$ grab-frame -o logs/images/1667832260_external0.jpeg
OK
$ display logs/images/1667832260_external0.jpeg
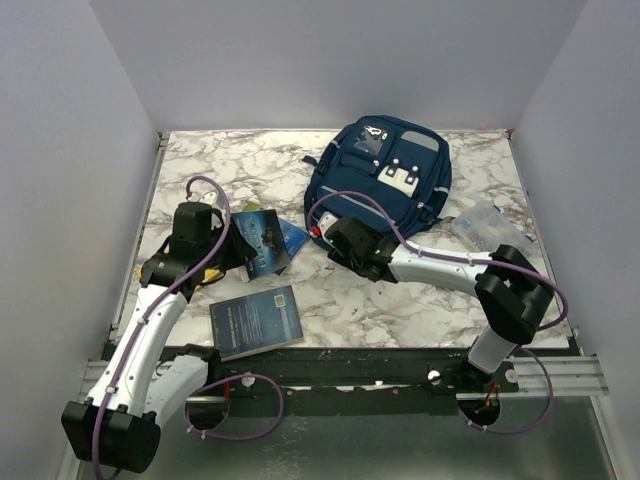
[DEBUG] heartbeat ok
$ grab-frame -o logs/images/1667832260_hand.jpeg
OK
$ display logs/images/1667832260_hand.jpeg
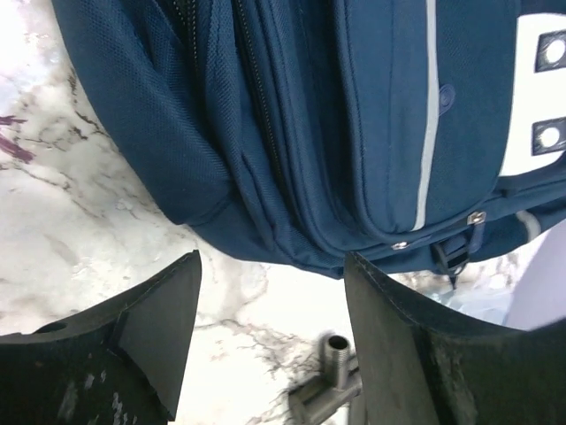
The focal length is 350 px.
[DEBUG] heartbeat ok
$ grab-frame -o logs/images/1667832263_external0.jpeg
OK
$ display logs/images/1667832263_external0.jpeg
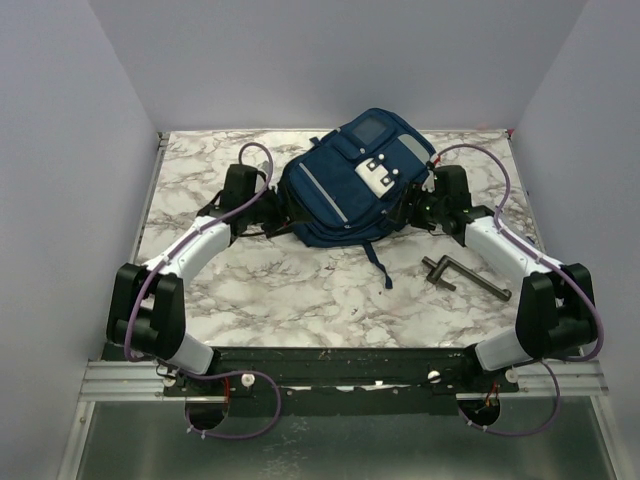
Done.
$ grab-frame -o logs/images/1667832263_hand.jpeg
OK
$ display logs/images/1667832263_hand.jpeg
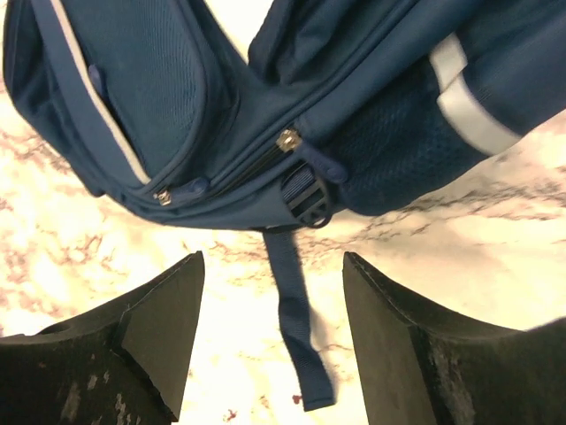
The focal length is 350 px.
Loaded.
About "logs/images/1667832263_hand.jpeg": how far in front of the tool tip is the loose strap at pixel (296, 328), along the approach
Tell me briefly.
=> Around 2.2 cm to go.
